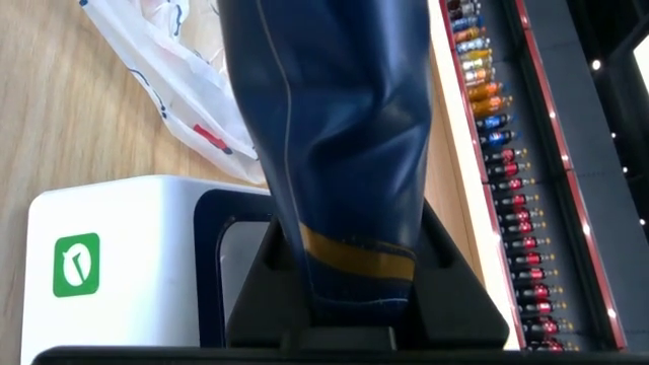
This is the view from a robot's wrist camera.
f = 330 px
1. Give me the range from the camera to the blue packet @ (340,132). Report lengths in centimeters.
5.0 centimeters.
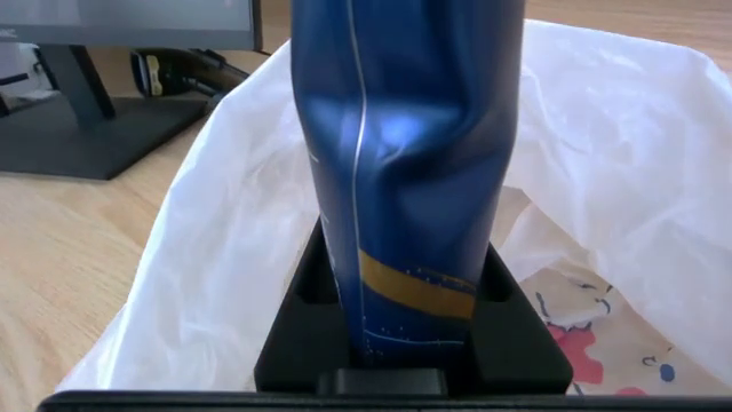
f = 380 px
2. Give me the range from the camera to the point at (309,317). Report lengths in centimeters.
7.6 centimeters.
